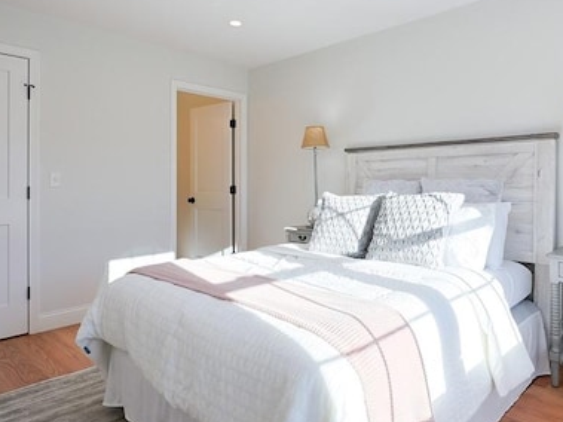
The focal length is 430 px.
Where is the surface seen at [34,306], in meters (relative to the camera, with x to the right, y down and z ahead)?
(-1.89, 0.74, 3.49)

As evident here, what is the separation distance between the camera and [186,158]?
5666mm

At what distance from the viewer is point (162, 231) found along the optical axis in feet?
13.7

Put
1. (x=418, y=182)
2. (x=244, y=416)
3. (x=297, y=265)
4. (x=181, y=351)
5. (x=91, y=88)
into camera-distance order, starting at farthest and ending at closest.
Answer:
(x=91, y=88) → (x=418, y=182) → (x=297, y=265) → (x=181, y=351) → (x=244, y=416)

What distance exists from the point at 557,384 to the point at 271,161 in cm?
317

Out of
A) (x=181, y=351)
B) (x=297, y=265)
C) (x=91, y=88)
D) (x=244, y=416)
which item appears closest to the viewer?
(x=244, y=416)

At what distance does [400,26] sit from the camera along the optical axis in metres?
3.32

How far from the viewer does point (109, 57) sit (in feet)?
12.3

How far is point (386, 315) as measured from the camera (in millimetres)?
1464

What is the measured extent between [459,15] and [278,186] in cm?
233

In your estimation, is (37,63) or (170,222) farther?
(170,222)

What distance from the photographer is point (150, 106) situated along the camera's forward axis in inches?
158

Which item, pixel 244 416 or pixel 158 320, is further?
pixel 158 320

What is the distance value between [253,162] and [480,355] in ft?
11.2

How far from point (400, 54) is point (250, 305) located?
260 centimetres

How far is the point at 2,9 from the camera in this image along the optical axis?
3.24 meters

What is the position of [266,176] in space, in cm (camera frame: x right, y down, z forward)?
(-15, -38, 461)

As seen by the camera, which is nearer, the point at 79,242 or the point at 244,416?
the point at 244,416

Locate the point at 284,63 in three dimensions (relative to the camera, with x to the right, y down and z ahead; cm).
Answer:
(4, -152, 434)

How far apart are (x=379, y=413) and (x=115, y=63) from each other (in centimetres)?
360

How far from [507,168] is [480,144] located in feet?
0.82

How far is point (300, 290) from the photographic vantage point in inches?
69.9

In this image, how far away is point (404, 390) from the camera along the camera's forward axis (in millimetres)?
1318
